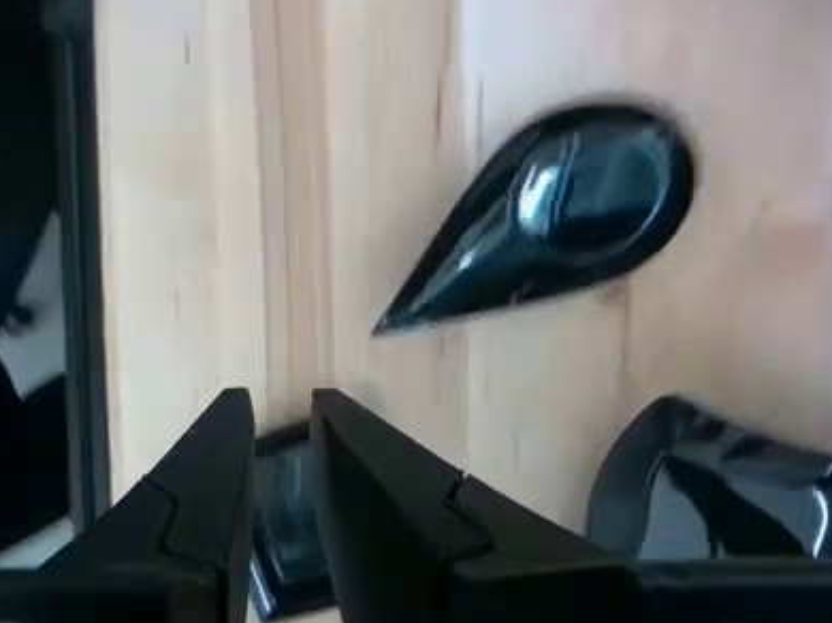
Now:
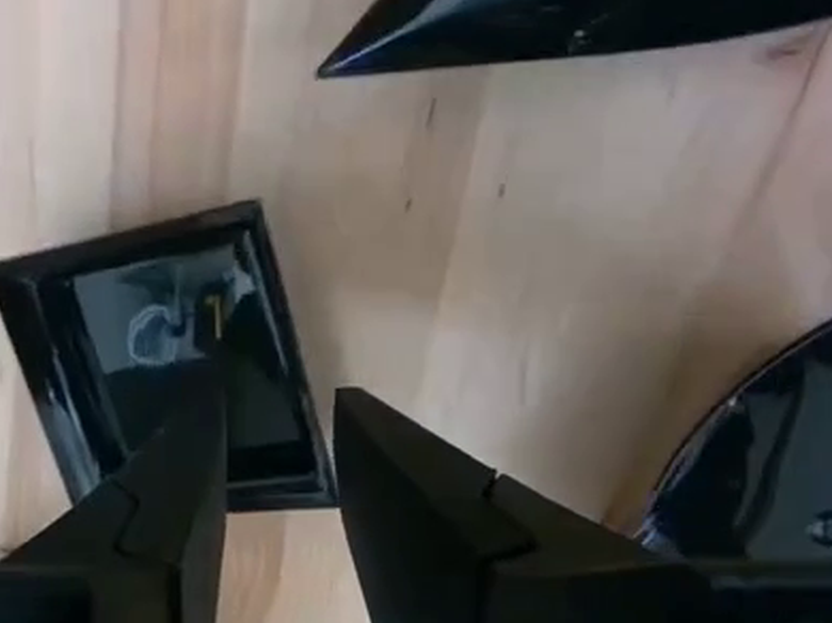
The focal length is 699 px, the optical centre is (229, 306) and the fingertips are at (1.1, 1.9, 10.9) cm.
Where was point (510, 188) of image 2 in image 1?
[492, 385]
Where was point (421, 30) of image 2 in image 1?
[428, 301]
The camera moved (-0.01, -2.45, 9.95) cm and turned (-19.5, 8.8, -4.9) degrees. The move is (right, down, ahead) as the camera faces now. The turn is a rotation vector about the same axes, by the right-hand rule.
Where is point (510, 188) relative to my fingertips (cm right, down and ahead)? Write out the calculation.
In image 1: (492, 385)
Lens distortion: small
Corrected for the turn = (492, 385) rotated by (19.5, -8.8, 4.9) degrees = (380, 163)
Parallax in x = 380 - 510 = -130 px
Pixels from centre = 380 - 229 = 151 px
Depth = (focal length * move right - pixels from centre * move ahead) / parallax = (699 * (-0.01) - 151 * 9.95) / (-130) = (-6.99 - 1502.45) / (-130) = -1509.44 / (-130) = 11.6 cm
Right of the camera = (x - centre x) * depth / focal length = (510 - 229) * 11.6 / 699 = 4.7 cm
Down from the camera = (y - centre y) * depth / focal length = (188 - 306) * 11.6 / 699 = -2.0 cm
From the fingertips = (right, down, depth) - fingertips = (4.7, -2.0, 11.6) - (1.1, 1.9, 10.9) = (3.6, -3.9, 0.7) cm
Is that point where the fingertips would close? no
